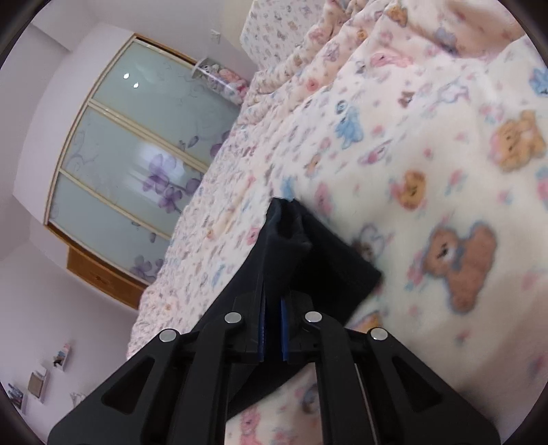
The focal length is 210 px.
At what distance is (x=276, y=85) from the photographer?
0.659m

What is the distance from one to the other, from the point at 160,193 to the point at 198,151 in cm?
58.6

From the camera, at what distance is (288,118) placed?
36.2 cm

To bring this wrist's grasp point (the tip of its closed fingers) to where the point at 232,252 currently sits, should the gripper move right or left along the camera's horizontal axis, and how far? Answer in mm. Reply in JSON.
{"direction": "left", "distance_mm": 70}

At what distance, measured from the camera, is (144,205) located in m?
1.923

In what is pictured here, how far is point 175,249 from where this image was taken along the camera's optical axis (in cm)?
104.7

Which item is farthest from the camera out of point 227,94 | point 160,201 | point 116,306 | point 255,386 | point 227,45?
point 116,306

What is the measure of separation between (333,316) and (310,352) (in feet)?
0.205

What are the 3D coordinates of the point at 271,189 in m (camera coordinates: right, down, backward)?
(-0.005, -0.048, -0.298)

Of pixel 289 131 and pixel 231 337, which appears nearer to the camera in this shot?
pixel 231 337

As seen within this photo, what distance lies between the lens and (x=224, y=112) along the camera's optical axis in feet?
6.212

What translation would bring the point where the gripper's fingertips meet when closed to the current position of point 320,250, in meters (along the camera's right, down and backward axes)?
(0.029, -0.019, -0.010)

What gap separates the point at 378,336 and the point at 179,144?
7.298 feet

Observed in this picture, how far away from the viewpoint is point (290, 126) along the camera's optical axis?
33.3 cm

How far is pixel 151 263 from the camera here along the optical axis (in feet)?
7.001

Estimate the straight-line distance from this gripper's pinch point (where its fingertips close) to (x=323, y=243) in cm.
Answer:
4.0

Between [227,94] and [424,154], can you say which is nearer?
[424,154]

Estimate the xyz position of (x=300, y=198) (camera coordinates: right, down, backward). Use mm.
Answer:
(25, -26, -215)

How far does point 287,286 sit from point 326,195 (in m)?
0.099

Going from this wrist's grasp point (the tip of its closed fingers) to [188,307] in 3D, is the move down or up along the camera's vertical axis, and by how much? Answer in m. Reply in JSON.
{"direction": "down", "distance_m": 0.136}

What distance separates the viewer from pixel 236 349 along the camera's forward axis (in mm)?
64

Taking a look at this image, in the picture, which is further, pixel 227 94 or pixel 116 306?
pixel 116 306

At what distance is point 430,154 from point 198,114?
2.200 metres

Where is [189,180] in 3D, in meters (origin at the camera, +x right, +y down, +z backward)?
(-0.877, -0.438, -2.014)

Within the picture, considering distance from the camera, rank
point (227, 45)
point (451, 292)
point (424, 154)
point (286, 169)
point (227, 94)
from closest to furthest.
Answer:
1. point (451, 292)
2. point (424, 154)
3. point (286, 169)
4. point (227, 45)
5. point (227, 94)

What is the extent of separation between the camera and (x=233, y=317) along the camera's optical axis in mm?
76

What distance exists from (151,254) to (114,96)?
1.847 metres
